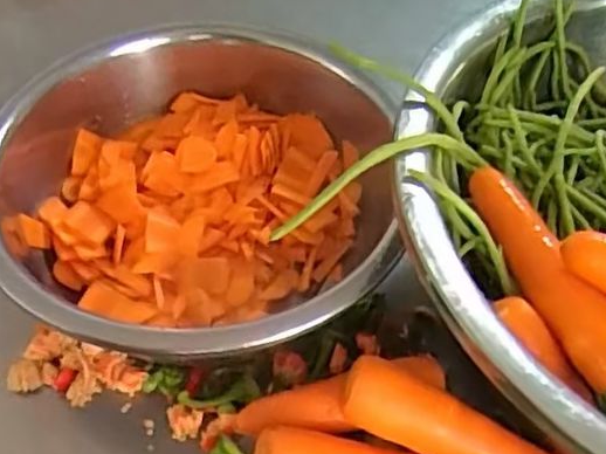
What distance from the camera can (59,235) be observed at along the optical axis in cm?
66.4

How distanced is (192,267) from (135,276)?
5.1 centimetres

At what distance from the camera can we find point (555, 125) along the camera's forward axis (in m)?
0.611

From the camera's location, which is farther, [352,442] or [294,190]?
[294,190]

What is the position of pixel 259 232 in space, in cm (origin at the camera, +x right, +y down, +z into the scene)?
(-4.1, 0.5, 67.3)

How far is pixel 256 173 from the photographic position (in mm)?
700

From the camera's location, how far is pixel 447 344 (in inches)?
25.00

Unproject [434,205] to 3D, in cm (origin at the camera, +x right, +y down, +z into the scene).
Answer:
(9.7, -1.6, 52.7)

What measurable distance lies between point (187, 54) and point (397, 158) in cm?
36.5

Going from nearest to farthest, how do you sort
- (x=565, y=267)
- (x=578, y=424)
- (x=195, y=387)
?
(x=578, y=424), (x=565, y=267), (x=195, y=387)

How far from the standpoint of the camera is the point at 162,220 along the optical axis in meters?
0.671

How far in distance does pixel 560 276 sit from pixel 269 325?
21.3 centimetres

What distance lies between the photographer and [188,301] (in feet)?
2.104

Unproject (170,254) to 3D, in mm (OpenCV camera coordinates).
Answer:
(-119, 25, 649)

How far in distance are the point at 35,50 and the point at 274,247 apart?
1.443ft

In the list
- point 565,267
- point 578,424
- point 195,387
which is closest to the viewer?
point 578,424

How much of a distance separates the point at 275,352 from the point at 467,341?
0.198 meters

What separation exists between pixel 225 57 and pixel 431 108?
1.028ft

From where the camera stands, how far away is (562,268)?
20.40 inches

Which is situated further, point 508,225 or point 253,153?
point 253,153

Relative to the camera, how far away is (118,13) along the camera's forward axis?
3.390ft

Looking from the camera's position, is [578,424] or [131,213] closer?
[578,424]

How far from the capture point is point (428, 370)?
1.786 feet
